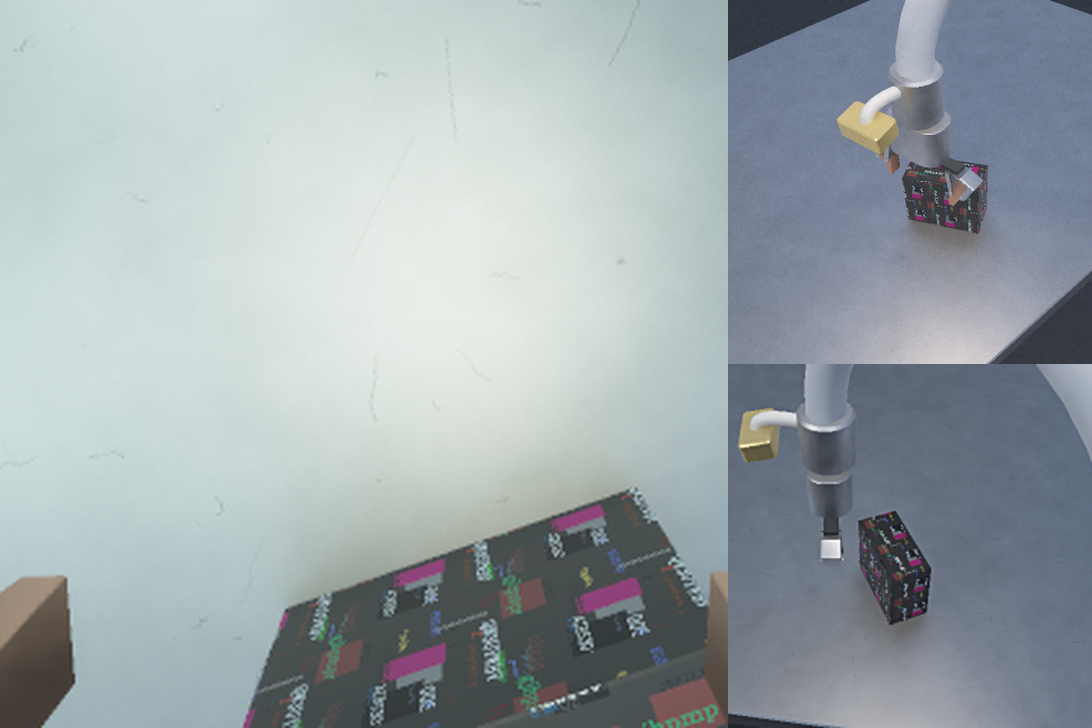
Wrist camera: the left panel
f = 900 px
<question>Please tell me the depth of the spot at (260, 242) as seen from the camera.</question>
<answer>267 mm</answer>
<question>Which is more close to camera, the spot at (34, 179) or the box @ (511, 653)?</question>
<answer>The box @ (511, 653)</answer>
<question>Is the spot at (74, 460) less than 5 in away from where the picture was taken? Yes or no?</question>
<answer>No</answer>
